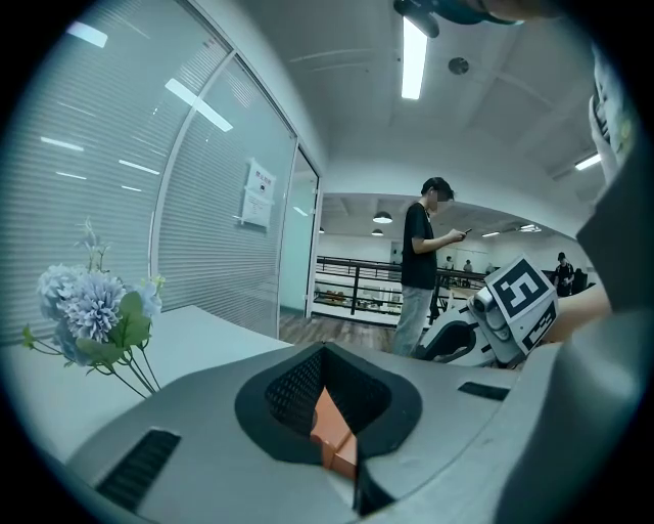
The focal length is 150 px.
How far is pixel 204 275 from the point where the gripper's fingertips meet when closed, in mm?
954

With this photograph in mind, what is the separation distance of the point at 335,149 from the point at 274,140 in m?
1.74

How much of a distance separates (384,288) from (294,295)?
178.8 cm

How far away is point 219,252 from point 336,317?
86.02 inches

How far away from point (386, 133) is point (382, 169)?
2.533 feet

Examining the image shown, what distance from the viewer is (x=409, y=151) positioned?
2.12m

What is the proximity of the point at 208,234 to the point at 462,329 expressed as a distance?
3.511 feet

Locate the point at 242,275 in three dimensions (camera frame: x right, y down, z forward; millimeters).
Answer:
(-625, 103, 1048)

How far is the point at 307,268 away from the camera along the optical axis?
96.09 inches

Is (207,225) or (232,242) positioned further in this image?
(232,242)

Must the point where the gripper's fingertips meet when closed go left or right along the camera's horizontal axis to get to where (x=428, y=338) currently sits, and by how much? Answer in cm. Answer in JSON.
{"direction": "right", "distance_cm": 14.1}

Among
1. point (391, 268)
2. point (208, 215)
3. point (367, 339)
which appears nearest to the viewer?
point (208, 215)

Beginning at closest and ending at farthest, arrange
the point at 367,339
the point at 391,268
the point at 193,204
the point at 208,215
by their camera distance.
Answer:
the point at 193,204 < the point at 208,215 < the point at 367,339 < the point at 391,268

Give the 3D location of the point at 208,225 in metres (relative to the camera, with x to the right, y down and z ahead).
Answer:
(-0.674, -0.205, 0.738)

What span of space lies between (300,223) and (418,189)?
75.63 inches

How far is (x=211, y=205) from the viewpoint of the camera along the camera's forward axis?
2.386 feet

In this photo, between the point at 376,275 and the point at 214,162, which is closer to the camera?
the point at 214,162

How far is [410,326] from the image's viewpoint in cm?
108.9

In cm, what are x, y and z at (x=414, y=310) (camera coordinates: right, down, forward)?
(67.4, 38.1, 108.1)

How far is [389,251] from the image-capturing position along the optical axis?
378.2 cm

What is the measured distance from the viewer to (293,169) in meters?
1.50

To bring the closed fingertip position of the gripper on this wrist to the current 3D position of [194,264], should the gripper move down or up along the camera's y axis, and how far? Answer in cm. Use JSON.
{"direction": "up", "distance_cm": 3.9}

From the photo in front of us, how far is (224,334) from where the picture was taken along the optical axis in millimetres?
490

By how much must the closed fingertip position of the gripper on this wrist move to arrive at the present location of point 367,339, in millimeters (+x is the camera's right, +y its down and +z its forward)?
(535, 1012, 1845)

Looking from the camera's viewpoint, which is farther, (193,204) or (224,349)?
(193,204)

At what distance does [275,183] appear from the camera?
1.28 m

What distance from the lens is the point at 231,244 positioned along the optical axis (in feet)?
3.02
